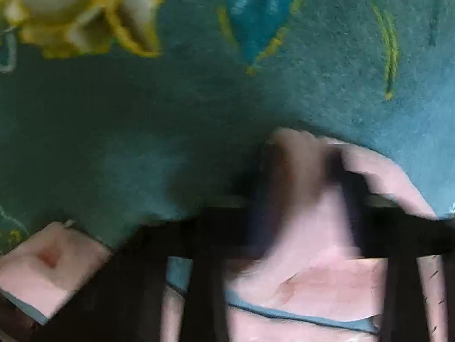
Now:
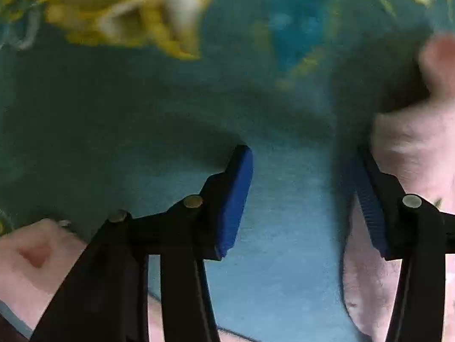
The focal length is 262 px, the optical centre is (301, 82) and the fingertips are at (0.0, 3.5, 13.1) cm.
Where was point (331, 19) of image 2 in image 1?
out of view
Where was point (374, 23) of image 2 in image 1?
out of view
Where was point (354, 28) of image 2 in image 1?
[323, 1]
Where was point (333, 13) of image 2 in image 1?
out of view
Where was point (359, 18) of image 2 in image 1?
out of view
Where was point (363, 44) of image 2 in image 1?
[334, 16]
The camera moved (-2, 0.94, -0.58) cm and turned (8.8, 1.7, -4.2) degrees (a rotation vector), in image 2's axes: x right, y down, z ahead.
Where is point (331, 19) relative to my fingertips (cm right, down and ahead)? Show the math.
Same point in image 1: out of view, so can't triangulate
Estimated depth: about 13.7 cm
Right of the camera = (x - centre x) * depth / focal length = (331 - 301) * 13.7 / 262 = 1.6 cm
Down from the camera = (y - centre y) * depth / focal length = (19 - 82) * 13.7 / 262 = -3.3 cm
From the fingertips = (right, down, depth) - fingertips = (1.6, -3.3, 13.7) - (0.0, 3.5, 13.1) = (1.6, -6.8, 0.6) cm
If I closed now, would that point be between the fingertips? no
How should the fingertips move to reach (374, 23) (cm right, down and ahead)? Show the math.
Same point in image 1: out of view, so can't triangulate
Estimated depth: about 14.9 cm
Right of the camera: about 4.4 cm
Down from the camera: about -3.5 cm
From the fingertips = (right, down, depth) - fingertips = (4.4, -3.5, 14.9) - (0.0, 3.5, 13.1) = (4.4, -7.0, 1.8) cm
If I closed now, would that point be between the fingertips? no
